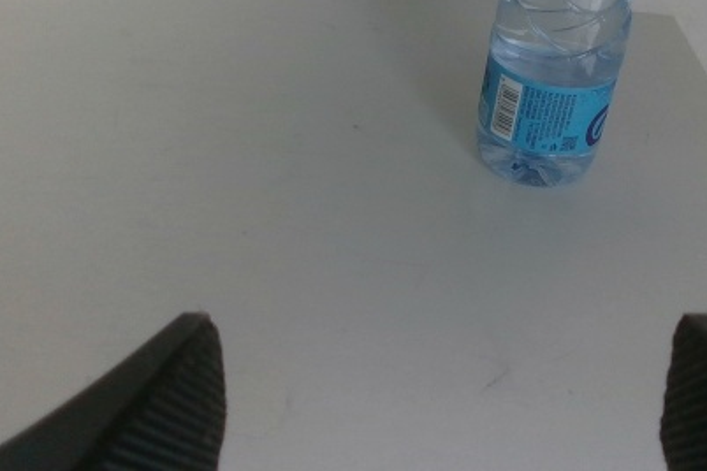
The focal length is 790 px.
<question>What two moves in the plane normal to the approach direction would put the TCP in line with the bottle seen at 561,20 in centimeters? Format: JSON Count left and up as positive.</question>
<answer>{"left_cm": -6.3, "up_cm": 0.2}</answer>
